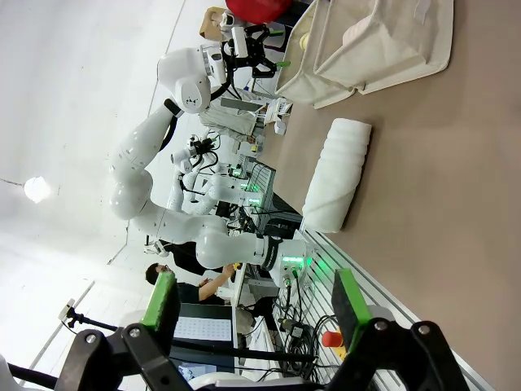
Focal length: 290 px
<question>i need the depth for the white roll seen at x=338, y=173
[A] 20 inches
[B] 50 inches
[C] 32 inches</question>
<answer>A</answer>
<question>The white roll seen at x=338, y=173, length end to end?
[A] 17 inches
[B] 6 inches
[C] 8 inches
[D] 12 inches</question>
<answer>C</answer>
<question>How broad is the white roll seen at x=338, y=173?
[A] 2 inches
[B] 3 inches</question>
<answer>B</answer>
